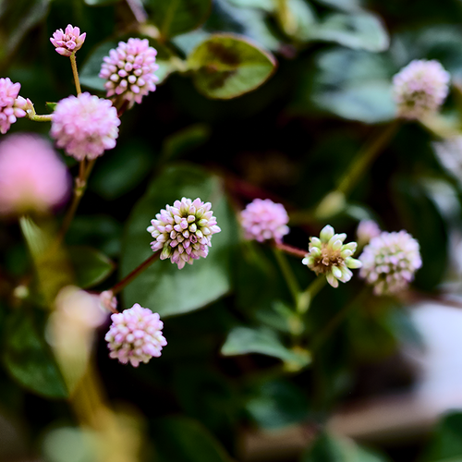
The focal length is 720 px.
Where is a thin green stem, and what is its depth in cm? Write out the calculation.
Pixel: (77, 195)
Edge pixels: (60, 241), (92, 159)
Size in pixels = √((92 - 60)² + (241 - 159)²) = 88 px
Real size ≈ 1.1 cm
Depth = focal length × real size / size in pixels = 720 × 1.1 / 88 = 9.0 cm
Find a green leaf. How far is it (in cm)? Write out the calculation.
Pixel: (164, 273)
Edge pixels: (169, 315), (191, 165)
Size in pixels = √((191 - 169)² + (315 - 165)²) = 152 px
Real size ≈ 2.2 cm
Depth = focal length × real size / size in pixels = 720 × 2.2 / 152 = 10.4 cm
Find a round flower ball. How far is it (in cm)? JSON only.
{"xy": [184, 231], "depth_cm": 7.9}
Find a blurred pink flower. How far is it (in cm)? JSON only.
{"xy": [130, 70], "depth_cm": 8.3}
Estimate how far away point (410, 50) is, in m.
0.139
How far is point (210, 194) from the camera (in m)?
0.114
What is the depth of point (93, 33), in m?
0.105
